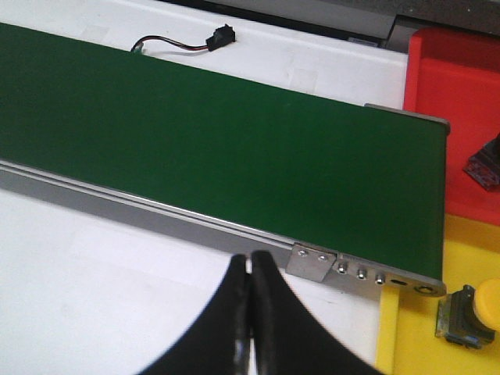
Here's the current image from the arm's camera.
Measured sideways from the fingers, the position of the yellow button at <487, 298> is 6 inches to the right.
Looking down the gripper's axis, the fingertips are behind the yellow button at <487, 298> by 5 inches.
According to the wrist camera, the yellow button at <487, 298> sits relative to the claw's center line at 4 inches down.
